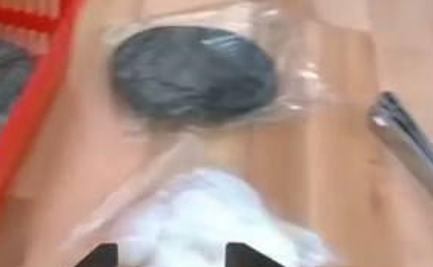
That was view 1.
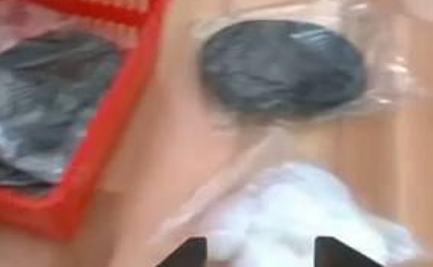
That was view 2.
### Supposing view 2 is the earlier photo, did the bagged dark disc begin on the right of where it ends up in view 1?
yes

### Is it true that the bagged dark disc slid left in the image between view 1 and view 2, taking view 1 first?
no

